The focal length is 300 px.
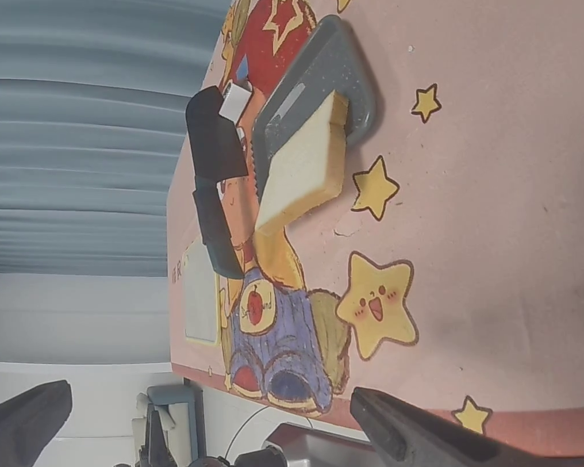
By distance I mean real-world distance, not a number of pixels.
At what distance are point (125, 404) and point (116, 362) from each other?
1.832 feet

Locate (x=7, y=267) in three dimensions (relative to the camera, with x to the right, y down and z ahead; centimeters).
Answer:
(-325.5, 39.0, 242.9)

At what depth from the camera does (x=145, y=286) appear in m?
3.50

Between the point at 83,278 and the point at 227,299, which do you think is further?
the point at 83,278

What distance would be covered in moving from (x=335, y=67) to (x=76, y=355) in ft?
13.36

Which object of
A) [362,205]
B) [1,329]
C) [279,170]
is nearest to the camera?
[362,205]

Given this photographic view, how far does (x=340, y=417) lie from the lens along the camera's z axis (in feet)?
0.63

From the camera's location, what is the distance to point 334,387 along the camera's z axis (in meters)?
0.20

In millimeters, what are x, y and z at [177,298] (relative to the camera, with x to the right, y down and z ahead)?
(-292, 172, 725)

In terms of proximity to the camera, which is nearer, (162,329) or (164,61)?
(164,61)

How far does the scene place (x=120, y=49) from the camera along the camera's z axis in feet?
2.84

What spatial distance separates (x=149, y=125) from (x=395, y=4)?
4.374 ft

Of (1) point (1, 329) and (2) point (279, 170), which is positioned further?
(1) point (1, 329)

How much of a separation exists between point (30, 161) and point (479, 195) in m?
1.85

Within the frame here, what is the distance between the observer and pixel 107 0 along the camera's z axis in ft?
2.33

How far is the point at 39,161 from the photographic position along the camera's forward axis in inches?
47.92

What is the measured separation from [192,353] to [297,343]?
39.6 cm

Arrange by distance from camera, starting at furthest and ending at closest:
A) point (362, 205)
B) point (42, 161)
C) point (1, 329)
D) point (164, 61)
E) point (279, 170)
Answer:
point (1, 329), point (42, 161), point (164, 61), point (279, 170), point (362, 205)

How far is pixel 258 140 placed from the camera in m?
0.31

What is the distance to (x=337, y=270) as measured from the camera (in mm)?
213

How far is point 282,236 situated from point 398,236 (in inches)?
5.06

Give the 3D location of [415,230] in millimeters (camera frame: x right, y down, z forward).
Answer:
(66, -2, 160)

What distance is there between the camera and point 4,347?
2426mm
